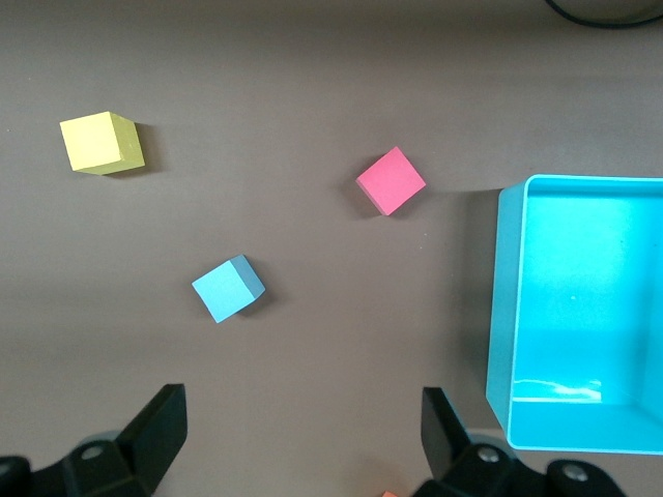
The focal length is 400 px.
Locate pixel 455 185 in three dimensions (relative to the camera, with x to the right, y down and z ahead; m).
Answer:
(0.164, -0.087, 0.540)

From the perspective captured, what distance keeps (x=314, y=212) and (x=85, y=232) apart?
32.2cm

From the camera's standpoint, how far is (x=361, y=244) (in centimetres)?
55.0

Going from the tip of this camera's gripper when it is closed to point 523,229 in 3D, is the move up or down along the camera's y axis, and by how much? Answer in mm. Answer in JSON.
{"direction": "up", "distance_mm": 83}

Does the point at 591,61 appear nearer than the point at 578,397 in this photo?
Yes

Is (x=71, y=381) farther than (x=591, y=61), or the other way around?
(x=71, y=381)

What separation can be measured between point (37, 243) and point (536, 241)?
2.268 feet

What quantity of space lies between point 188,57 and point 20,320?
0.442m

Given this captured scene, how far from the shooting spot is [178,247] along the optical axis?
21.86 inches

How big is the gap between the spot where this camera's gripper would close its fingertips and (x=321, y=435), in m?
0.464

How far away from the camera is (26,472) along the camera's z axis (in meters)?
0.103

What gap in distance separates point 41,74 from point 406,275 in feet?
1.853

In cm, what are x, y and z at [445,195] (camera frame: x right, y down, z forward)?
(15.1, -7.4, 54.2)

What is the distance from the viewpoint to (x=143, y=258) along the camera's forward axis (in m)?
0.557

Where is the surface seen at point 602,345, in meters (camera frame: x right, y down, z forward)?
(0.373, 0.132, 0.552)

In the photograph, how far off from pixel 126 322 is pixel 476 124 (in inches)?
21.86

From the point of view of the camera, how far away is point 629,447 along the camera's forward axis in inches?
18.30

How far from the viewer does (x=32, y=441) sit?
0.587 metres

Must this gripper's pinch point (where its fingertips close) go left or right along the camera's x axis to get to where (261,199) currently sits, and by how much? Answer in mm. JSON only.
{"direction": "left", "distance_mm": 88}

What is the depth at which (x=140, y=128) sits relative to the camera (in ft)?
1.772

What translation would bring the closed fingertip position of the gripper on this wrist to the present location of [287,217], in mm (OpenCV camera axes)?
(-53, -104, 385)

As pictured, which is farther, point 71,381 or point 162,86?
point 71,381

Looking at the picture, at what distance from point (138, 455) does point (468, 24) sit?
0.587 metres

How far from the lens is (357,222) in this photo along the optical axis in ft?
1.796

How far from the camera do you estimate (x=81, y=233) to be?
55.6 centimetres
